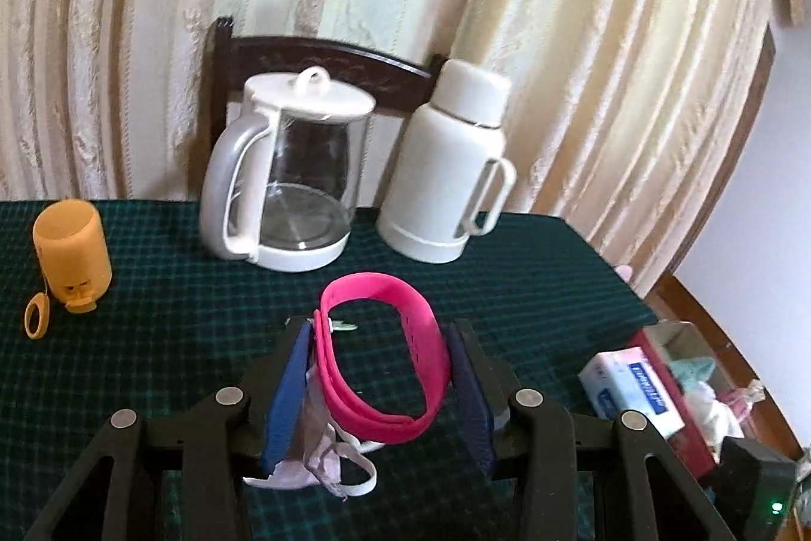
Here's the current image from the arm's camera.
(1) Does the white flask measure less than 8.4 cm from side to side? (yes/no)
Solution: No.
(2) Measure how far the orange speaker located at column 73, row 250 and the white flask located at column 450, row 167 are from each other. Answer in cm. Leave out the unit.
Solution: 38.7
(3) Measure the bright pink wristband located at column 383, row 357 to the green checked tablecloth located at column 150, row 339, straight line. Answer in cm. Leave out the unit.
Solution: 21.3
